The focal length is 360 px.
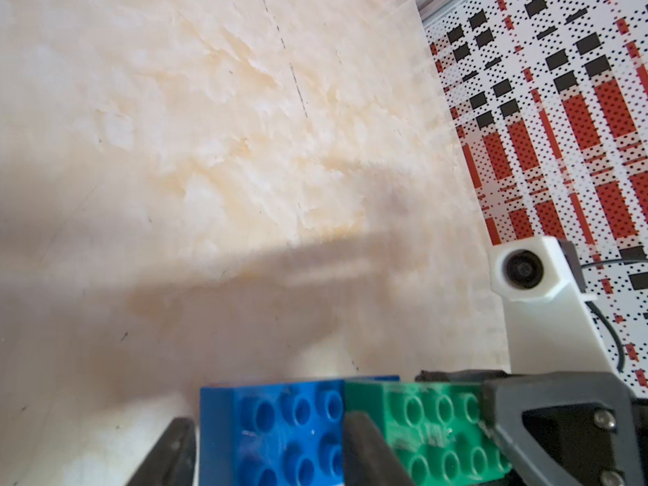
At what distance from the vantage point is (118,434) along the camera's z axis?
0.419 ft

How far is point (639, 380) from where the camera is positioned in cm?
53.0

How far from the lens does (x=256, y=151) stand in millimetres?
223

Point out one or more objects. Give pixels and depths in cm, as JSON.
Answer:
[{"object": "dark blue brick", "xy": [271, 451], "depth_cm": 11.0}]

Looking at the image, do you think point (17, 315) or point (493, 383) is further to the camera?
point (493, 383)

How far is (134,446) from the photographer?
0.432 ft

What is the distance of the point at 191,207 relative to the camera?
0.175 metres

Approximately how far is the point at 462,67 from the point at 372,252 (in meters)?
0.449

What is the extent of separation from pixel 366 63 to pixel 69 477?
383 millimetres

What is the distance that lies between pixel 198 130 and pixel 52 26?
77 millimetres

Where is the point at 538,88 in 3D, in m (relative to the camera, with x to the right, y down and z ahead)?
(0.294, -0.205, 0.556)

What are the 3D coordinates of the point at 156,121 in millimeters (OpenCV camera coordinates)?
(-85, -58, 171)

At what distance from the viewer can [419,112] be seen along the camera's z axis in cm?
45.7

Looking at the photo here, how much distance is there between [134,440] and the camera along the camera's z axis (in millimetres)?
132

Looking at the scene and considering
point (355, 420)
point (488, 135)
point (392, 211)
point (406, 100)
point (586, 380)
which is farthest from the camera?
point (488, 135)

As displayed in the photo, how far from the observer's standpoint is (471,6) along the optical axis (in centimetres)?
59.2

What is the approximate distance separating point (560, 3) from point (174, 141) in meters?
0.584

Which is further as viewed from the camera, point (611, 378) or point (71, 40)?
point (611, 378)
